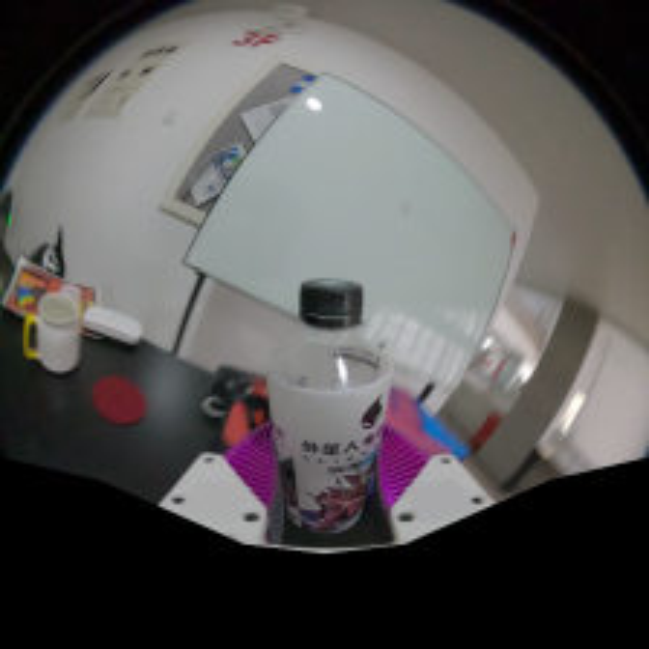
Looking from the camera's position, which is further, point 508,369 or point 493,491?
point 508,369

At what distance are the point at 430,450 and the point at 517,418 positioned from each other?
140.92 inches

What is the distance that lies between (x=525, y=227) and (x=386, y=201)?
59.08 inches

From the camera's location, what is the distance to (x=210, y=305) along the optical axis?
110.2cm

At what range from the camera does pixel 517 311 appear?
294.1 centimetres

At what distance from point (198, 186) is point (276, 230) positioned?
23.25 inches

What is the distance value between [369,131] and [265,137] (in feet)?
1.204

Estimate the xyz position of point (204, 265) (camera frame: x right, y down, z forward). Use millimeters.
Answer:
(-347, -168, 658)

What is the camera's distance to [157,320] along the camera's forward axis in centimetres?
106.1

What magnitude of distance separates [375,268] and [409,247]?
159mm

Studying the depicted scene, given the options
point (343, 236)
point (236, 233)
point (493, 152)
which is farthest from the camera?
point (493, 152)

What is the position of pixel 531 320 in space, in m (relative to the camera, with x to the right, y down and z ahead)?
(3.131, -0.054, 2.865)

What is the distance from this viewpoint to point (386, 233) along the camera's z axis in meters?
0.792

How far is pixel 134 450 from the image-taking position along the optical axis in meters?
0.206

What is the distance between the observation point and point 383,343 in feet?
2.886

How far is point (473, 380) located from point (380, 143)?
3.773 m

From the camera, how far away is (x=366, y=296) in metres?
0.820

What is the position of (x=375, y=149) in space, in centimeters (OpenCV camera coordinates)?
(17.5, -60.6, 71.5)

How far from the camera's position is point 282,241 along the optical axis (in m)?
0.708

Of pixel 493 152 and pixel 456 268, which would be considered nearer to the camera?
pixel 456 268

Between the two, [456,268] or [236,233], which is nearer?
[236,233]

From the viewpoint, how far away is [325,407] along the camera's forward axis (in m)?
0.091

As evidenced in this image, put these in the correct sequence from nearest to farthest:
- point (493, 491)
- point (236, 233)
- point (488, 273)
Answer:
point (236, 233), point (488, 273), point (493, 491)
